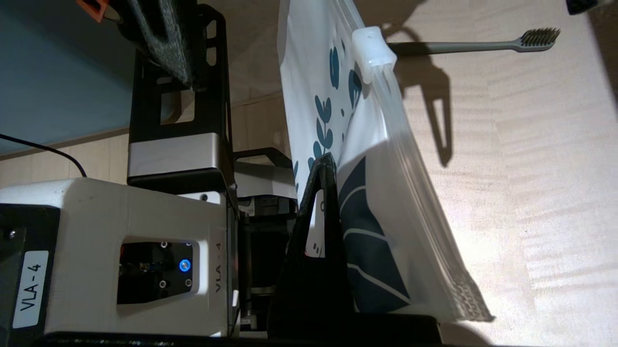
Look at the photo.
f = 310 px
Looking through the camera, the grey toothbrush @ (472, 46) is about 24.7 cm away.
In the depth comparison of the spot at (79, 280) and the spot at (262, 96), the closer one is the spot at (79, 280).
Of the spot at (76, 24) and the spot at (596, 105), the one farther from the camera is the spot at (76, 24).
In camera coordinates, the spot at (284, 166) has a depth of 83.6 cm.
